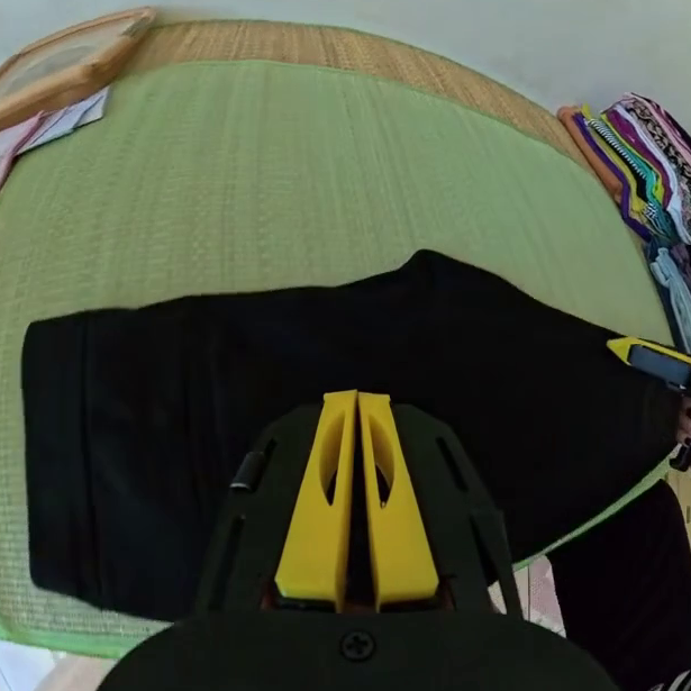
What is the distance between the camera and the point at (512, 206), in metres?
Estimated at 0.410 metres.
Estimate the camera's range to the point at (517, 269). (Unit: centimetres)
That's 35.8 centimetres.
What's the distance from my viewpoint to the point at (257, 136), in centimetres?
Maybe 32.5 centimetres.
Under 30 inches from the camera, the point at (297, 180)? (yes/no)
yes
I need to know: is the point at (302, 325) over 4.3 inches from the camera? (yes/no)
yes
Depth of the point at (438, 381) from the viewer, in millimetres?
261 millimetres.
